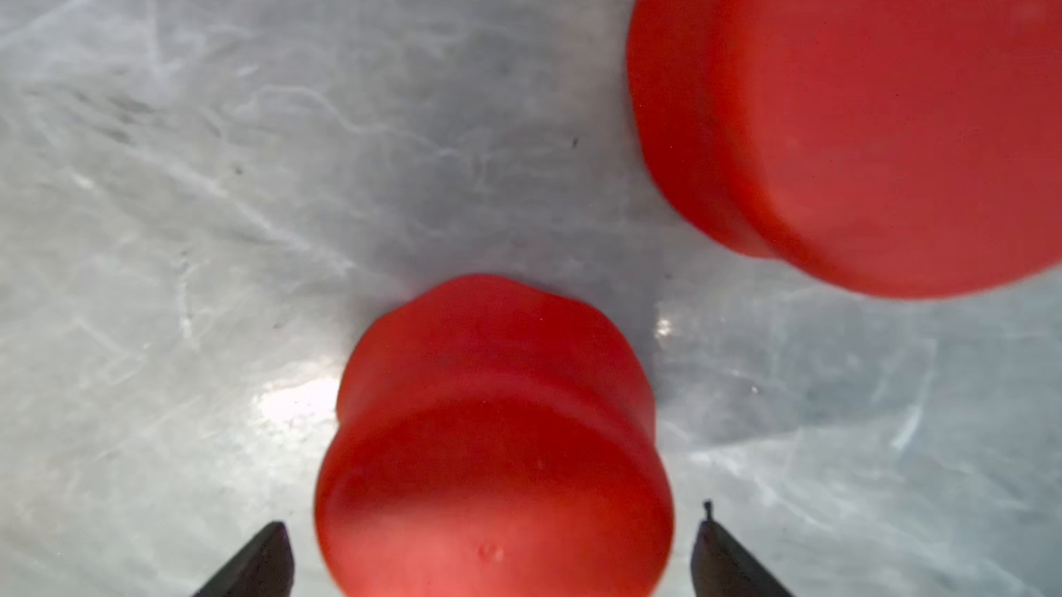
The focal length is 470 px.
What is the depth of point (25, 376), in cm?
11.1
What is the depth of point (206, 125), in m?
0.090
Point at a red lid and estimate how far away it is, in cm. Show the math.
Location: (494, 518)
Opposite edges: (337, 435), (672, 516)
Apparent span = sqrt((672 - 337)^2 + (516 - 435)^2) = 345 px
True span: about 6.0 cm
Depth = focal length * true span / apparent span = 470 * 6.0 / 345 = 8.2 cm
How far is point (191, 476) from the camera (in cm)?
12.0
